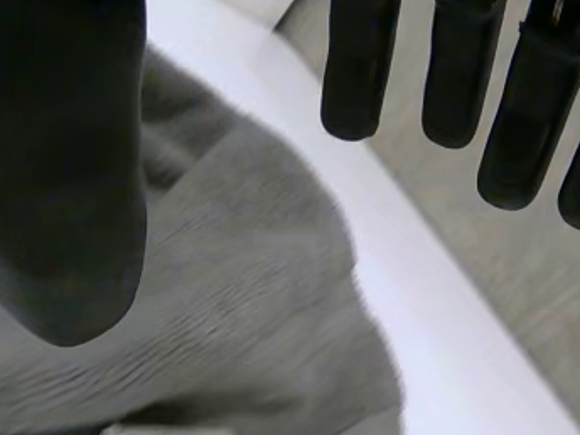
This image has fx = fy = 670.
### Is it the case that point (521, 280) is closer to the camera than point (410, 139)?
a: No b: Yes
b: Yes

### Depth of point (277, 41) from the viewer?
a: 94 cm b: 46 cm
a: 94 cm

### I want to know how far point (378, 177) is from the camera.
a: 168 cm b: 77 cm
b: 77 cm

